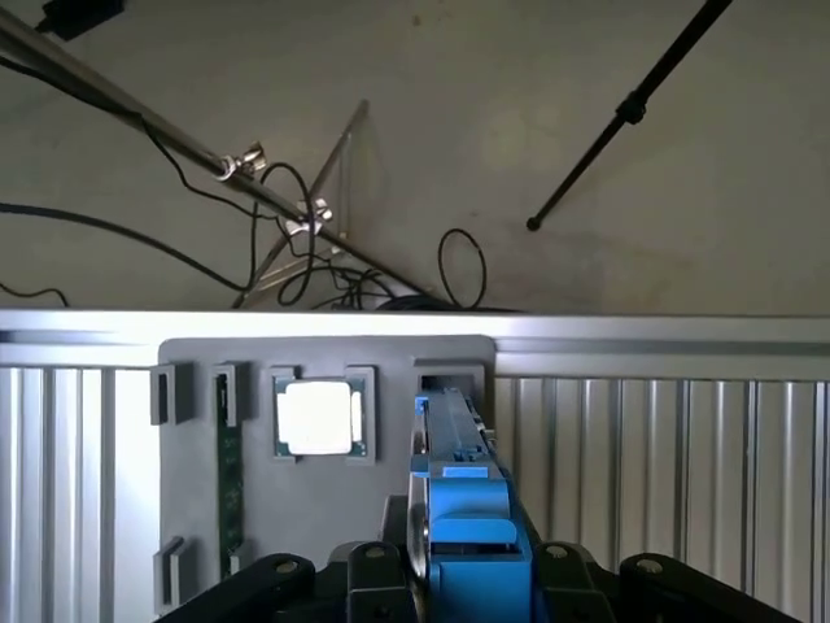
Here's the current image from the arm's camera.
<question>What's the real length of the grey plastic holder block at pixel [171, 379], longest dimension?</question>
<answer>1.3 in</answer>
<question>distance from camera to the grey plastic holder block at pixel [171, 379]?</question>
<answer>11.5 in</answer>
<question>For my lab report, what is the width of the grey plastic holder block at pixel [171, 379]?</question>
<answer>0.9 in</answer>
